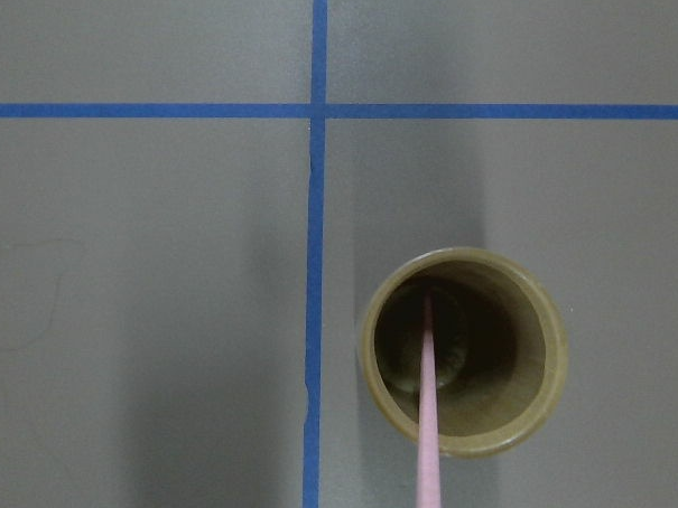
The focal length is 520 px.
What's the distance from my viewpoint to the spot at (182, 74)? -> 35.1 centimetres
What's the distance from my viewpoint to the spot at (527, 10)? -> 35.5 centimetres
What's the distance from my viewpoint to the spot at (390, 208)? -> 34.0 centimetres
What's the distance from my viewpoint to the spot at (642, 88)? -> 34.8 centimetres
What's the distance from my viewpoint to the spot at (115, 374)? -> 32.9 centimetres
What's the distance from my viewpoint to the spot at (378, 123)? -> 34.7 centimetres
